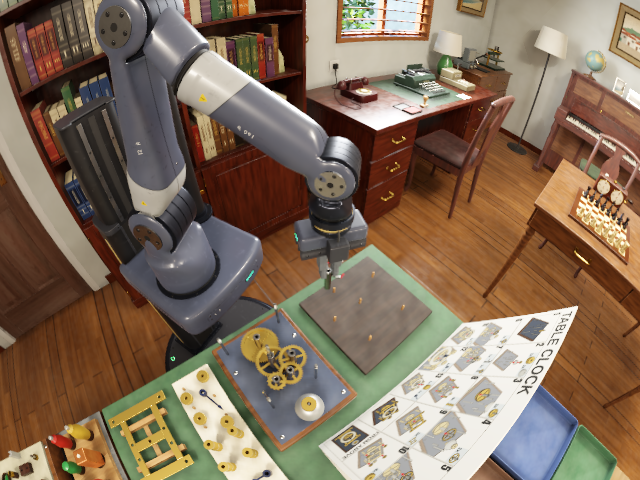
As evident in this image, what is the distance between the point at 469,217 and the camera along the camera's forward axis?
2086mm

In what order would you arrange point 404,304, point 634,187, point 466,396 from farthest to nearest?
point 634,187 → point 404,304 → point 466,396

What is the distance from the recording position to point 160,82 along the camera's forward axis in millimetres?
345

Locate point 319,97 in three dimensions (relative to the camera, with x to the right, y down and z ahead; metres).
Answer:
(-0.003, -0.853, 1.652)

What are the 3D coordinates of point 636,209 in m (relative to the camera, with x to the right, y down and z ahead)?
(3.370, -0.325, 1.880)

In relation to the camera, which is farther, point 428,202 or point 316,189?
point 428,202

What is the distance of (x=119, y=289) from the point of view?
5.179 ft

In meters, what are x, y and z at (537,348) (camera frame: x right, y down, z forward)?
(0.332, 0.166, 0.351)

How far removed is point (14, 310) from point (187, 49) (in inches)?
82.49

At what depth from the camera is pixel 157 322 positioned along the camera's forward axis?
145.2cm

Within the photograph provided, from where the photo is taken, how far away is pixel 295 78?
1391 mm

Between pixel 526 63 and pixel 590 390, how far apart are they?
339.5 cm

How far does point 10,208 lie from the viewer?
92.1 centimetres

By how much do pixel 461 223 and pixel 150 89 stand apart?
213.5 cm

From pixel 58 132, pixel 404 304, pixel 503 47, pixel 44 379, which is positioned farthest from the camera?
pixel 503 47

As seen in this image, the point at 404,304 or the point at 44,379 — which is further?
the point at 44,379

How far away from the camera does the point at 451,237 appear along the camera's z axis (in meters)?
1.937

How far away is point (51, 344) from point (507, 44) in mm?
5117

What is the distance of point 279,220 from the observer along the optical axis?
1.865 metres

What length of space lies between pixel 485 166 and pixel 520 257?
1197 mm

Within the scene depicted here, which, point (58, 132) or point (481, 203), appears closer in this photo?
point (58, 132)

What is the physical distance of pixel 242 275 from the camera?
663 millimetres

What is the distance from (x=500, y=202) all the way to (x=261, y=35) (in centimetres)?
221.9
